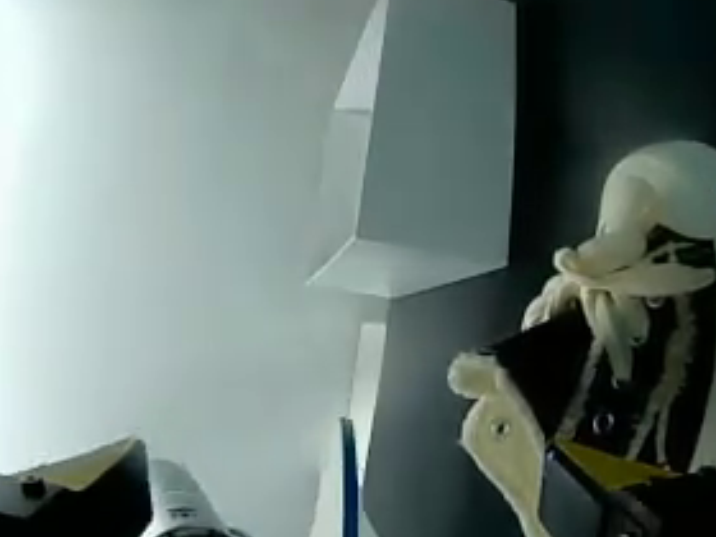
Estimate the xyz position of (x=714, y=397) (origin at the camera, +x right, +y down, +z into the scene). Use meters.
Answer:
(0.145, 0.053, 0.180)

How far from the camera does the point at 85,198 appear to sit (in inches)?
62.96

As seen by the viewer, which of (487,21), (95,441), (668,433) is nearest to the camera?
(668,433)

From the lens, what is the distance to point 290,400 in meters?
1.673

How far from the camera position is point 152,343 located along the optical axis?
160.4 cm

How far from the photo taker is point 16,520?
0.205 ft

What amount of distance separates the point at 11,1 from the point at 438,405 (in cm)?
213.1

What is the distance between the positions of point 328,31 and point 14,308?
4.741ft

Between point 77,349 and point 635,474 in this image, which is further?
point 77,349

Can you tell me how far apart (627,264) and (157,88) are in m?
1.772

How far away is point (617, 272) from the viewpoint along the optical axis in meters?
0.198

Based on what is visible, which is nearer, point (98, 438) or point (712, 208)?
point (712, 208)

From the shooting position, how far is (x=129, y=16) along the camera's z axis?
166.2 centimetres

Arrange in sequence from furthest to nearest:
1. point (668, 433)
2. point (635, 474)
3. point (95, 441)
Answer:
point (95, 441) → point (668, 433) → point (635, 474)

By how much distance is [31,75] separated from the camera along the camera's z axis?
1.590m

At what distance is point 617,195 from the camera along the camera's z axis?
0.713 feet

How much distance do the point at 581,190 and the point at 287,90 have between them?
1.531 meters

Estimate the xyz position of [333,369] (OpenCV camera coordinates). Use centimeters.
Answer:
(-7.8, 32.4, 170.8)

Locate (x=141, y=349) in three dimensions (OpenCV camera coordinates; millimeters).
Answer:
(-683, 256, 1596)

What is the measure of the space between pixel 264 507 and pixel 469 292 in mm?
1383

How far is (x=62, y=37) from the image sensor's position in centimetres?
161.8

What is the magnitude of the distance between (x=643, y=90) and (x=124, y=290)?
63.36 inches

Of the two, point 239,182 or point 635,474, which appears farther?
point 239,182
